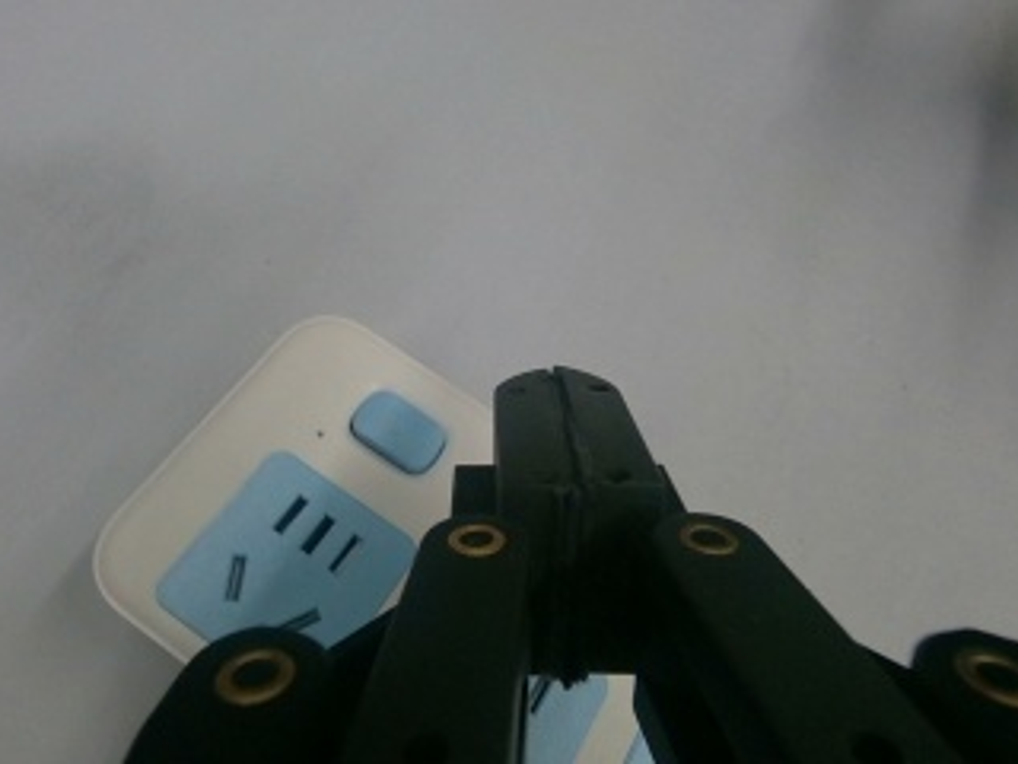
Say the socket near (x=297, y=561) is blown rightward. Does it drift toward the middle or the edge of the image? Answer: the middle
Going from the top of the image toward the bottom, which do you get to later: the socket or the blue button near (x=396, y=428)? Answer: the socket
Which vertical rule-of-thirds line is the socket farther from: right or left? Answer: right
